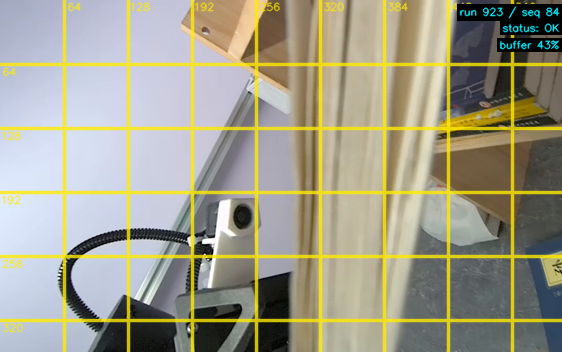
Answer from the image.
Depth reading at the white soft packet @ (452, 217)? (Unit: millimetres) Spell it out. four hundred ninety-six millimetres
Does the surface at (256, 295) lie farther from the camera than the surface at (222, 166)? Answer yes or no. no
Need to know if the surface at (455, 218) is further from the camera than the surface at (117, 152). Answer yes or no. no
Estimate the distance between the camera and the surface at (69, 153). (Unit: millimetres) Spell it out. seven hundred twenty-five millimetres
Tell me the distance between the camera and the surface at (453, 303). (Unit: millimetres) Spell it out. five hundred fourteen millimetres
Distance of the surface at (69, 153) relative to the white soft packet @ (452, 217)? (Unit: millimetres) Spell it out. six hundred seventy-eight millimetres
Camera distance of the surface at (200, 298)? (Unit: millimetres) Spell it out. two hundred sixty-four millimetres
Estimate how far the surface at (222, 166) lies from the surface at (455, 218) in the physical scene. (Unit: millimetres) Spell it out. four hundred seventy-four millimetres
